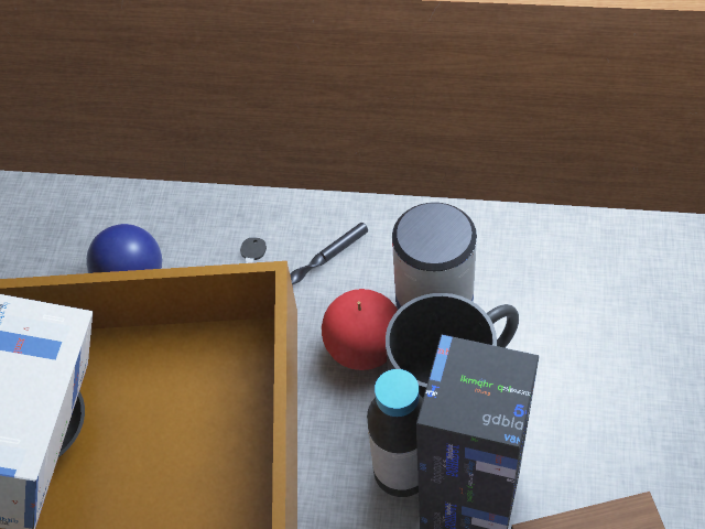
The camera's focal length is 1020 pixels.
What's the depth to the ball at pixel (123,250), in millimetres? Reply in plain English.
878 mm, roughly.

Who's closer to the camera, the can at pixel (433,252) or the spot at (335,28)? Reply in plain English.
That would be the can at pixel (433,252).

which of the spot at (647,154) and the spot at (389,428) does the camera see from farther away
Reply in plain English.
The spot at (647,154), it's more distant.

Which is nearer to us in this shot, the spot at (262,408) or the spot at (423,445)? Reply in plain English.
The spot at (423,445) is in front.

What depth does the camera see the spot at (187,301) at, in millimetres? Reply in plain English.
Its depth is about 874 mm.

